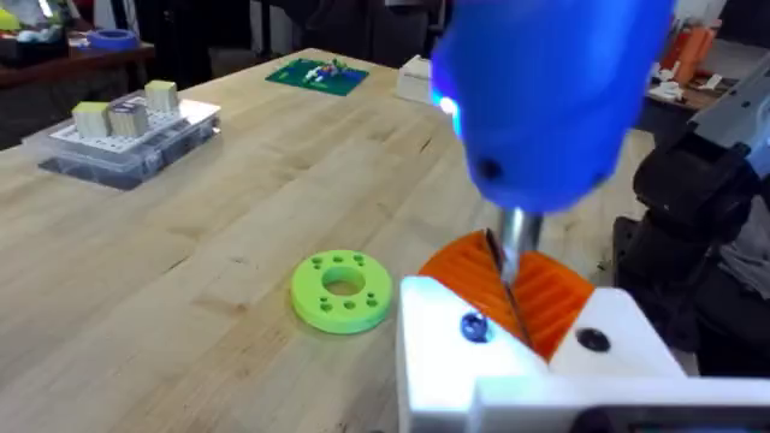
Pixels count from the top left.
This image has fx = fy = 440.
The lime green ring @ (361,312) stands 2.2 cm high.
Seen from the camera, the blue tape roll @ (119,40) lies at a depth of 128.5 cm.
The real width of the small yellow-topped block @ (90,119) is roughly 3.7 cm.
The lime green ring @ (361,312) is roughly 8.4 cm across.
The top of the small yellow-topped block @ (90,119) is 6.7 cm above the table.
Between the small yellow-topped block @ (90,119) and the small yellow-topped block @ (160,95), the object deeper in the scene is the small yellow-topped block @ (160,95).
